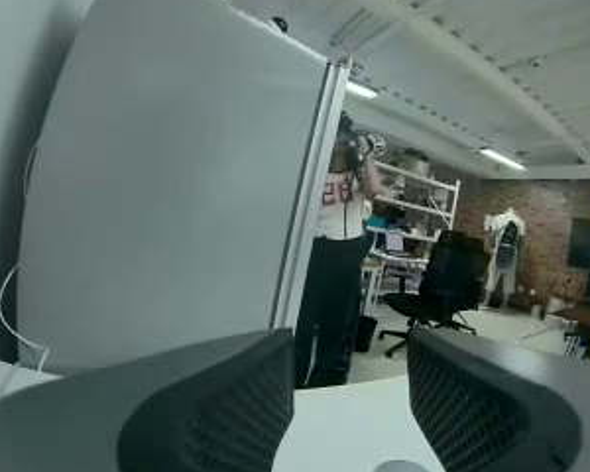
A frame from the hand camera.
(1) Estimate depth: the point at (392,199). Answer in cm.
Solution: 384.8 cm
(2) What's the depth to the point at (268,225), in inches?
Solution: 25.3 in
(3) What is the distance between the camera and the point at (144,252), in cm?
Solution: 53.6 cm
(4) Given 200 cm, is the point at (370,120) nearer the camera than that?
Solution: no
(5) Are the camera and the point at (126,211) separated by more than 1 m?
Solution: no
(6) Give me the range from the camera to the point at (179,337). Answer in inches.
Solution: 23.6 in
